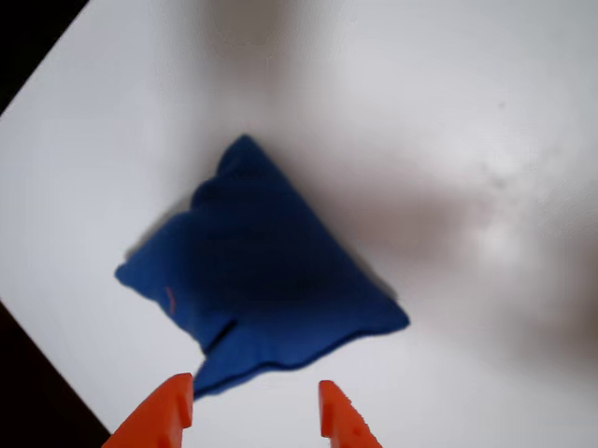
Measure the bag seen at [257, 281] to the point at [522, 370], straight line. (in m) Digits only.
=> 0.133
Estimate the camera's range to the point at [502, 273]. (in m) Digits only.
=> 0.140
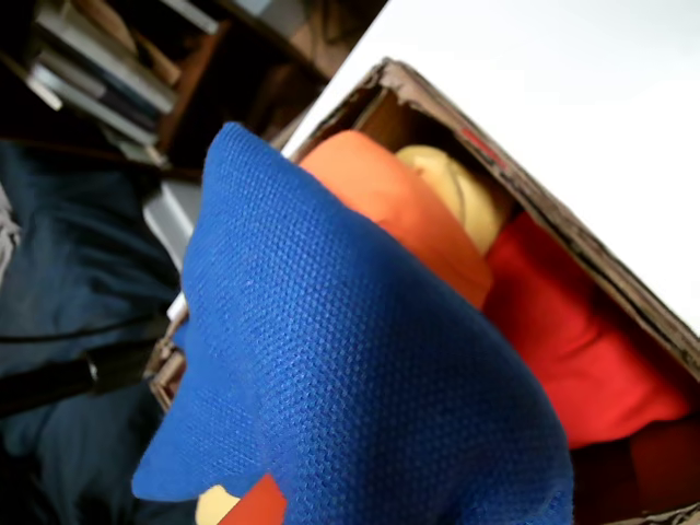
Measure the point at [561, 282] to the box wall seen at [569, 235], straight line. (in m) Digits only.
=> 0.043
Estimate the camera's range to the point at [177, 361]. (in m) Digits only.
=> 0.196
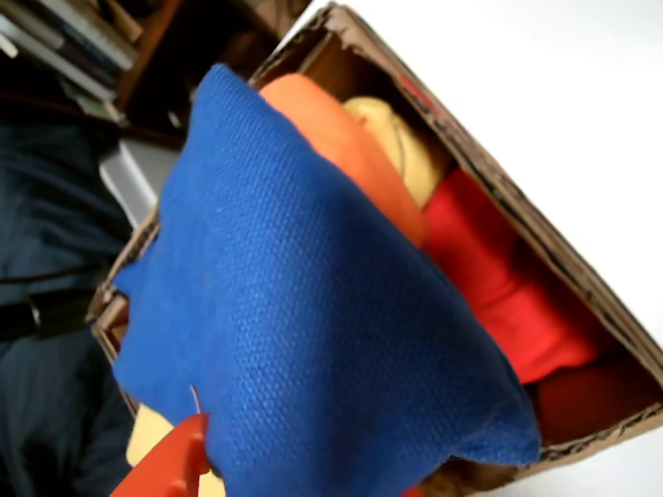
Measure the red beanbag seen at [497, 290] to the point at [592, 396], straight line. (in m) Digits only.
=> 0.043
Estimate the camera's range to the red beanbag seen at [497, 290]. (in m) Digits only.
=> 0.133
